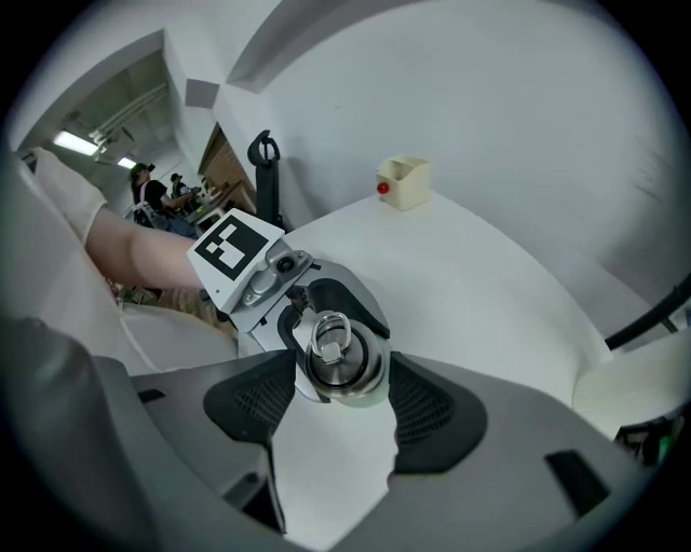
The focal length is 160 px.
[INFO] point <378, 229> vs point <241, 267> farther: Point <378, 229>.
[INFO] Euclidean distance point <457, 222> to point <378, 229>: 7 inches.
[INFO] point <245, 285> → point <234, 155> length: 97 inches.
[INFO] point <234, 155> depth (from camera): 62 inches.
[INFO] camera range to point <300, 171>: 39 inches.
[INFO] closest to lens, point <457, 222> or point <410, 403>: Point <410, 403>.
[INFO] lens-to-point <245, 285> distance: 5 inches.
